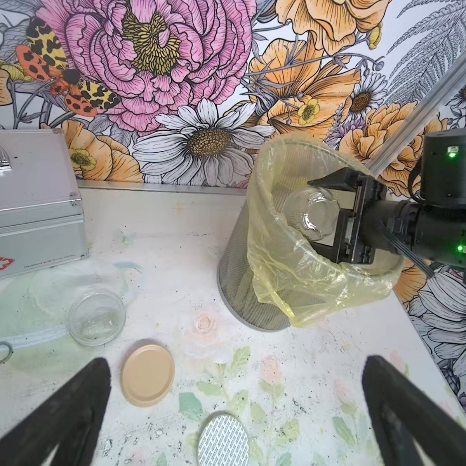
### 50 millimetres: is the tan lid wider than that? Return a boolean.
true

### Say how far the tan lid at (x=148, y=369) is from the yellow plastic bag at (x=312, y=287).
294 millimetres

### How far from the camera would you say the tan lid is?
416 millimetres

